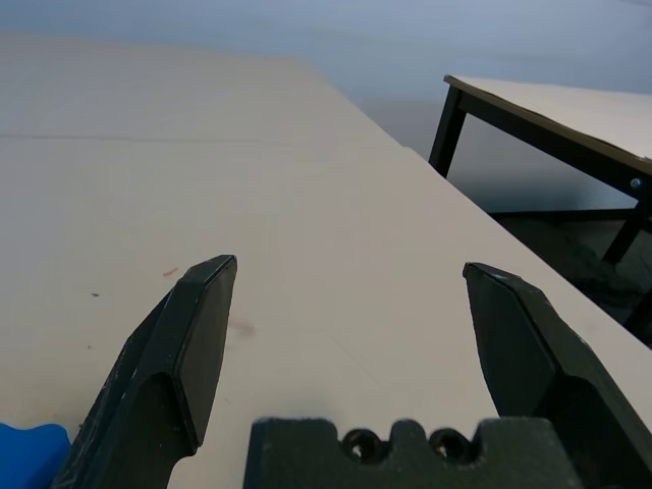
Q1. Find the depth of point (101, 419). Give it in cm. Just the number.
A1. 6.6

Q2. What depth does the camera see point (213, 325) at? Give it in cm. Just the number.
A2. 9.8

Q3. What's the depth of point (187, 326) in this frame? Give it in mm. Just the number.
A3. 83

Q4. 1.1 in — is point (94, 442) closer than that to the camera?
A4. no

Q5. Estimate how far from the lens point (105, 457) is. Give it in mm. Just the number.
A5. 59

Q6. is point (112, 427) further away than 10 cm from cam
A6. no

